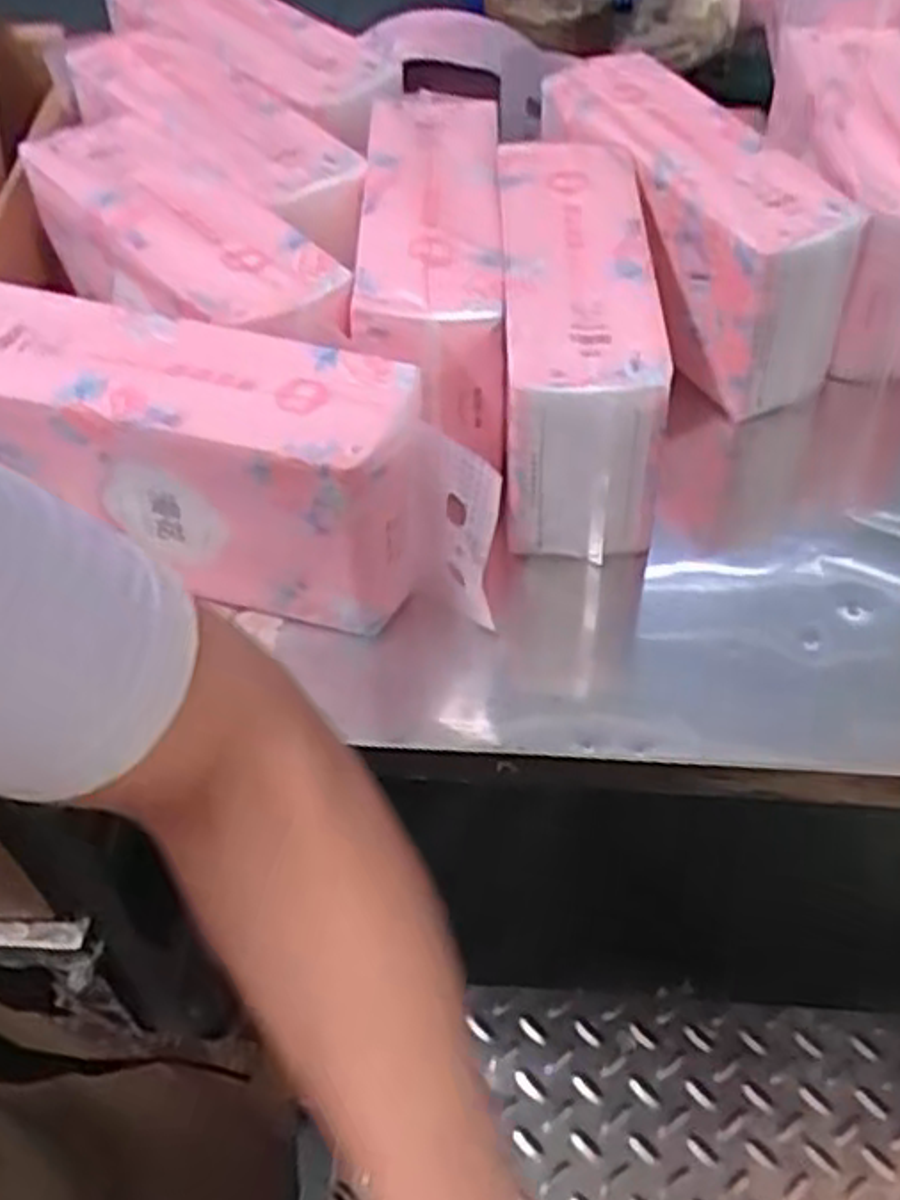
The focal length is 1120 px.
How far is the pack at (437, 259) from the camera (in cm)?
70.3
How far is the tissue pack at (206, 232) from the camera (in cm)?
66.3
